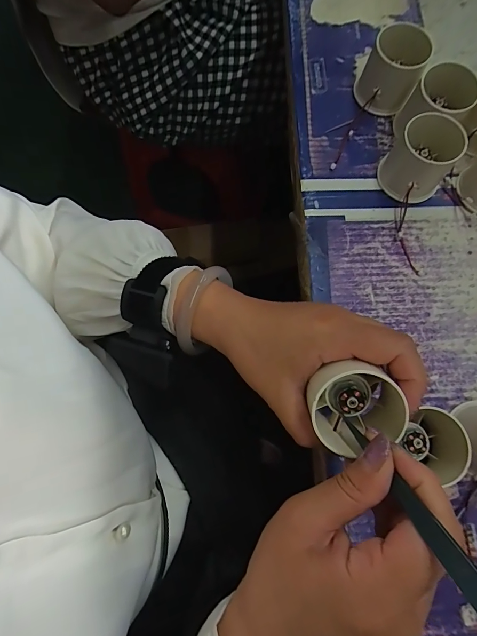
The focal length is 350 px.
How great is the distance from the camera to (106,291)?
265 millimetres

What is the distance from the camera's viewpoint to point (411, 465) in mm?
157

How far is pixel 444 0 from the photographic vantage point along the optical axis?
15.22 inches

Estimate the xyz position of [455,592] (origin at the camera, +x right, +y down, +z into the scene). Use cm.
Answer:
(15.8, 19.9, 25.2)

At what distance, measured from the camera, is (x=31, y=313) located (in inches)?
7.40

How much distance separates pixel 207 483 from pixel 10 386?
184 mm

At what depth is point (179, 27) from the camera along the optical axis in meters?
0.466

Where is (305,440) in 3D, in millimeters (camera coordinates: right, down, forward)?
(41, 76, 214)

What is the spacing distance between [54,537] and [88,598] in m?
0.039

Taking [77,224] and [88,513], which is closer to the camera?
[88,513]

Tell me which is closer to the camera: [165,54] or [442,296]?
[442,296]

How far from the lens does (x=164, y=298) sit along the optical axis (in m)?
0.253

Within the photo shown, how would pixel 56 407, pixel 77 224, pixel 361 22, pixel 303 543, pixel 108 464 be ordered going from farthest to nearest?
pixel 361 22
pixel 77 224
pixel 108 464
pixel 56 407
pixel 303 543

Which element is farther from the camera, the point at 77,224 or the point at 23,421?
the point at 77,224

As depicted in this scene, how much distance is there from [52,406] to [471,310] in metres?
0.327

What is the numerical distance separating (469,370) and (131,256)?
11.41 inches

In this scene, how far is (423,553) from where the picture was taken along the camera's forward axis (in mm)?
135

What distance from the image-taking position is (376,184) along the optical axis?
0.327 metres

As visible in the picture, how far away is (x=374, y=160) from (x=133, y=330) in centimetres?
27.8

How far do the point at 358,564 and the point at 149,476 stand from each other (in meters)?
0.146

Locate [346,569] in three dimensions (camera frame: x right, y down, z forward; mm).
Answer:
(45, 105, 145)

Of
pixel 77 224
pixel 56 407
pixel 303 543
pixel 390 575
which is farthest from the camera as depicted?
pixel 77 224

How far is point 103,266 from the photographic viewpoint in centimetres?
26.4
